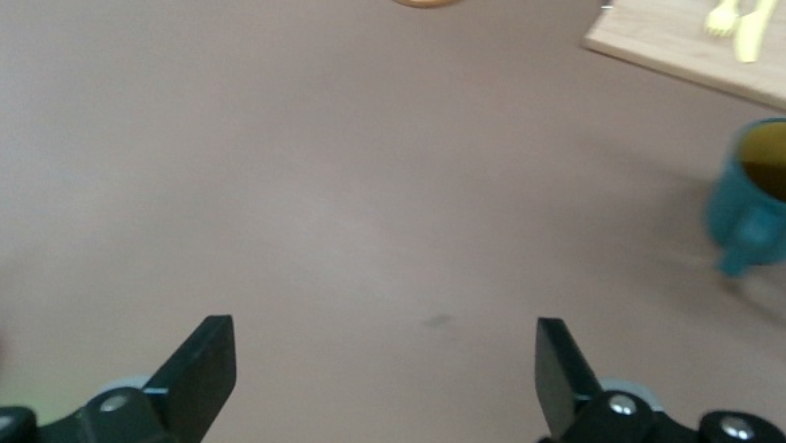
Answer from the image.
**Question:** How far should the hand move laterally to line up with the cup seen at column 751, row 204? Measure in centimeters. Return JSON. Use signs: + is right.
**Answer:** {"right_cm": 25.3}

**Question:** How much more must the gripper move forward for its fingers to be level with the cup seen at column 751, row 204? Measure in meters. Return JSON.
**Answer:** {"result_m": 0.212}

